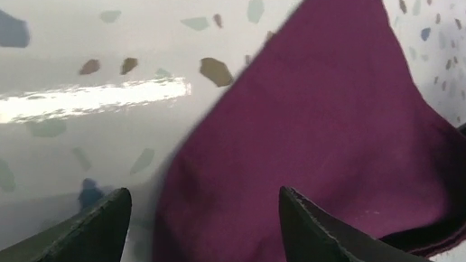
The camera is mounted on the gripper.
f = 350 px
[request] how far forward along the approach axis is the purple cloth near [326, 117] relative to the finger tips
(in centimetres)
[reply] Around 7.7 centimeters forward.
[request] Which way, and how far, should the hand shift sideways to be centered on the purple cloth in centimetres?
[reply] It comes to 7.5 centimeters right.
